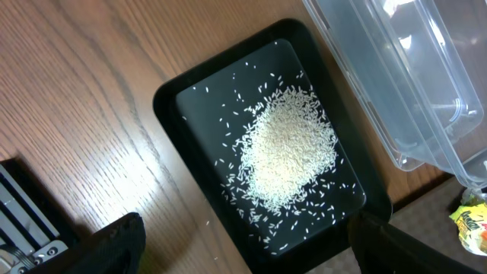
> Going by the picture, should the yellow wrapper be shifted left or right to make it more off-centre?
right
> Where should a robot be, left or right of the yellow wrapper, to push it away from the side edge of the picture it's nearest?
right
